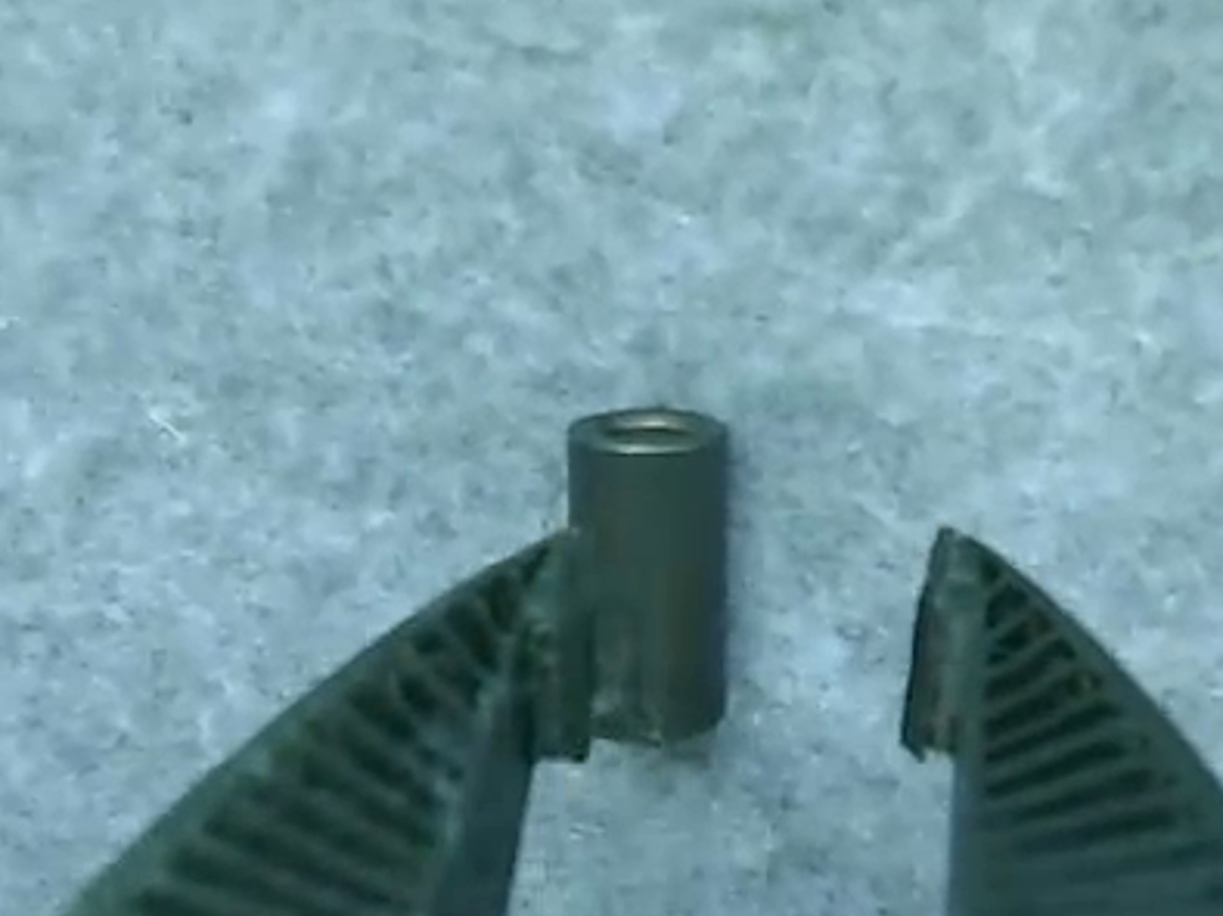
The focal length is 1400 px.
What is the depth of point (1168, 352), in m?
0.145
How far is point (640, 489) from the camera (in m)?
0.147
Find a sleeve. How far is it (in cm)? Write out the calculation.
Position in the image: (650, 572)
Endpoints: (648, 408), (648, 743)
Size in the image = 743 - 408 = 335 px
Physical size ≈ 3.6 cm
Distance from the camera = focal length * physical size / size in the image = 1400 * 3.6 / 335 = 15.0 cm
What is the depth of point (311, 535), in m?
0.176
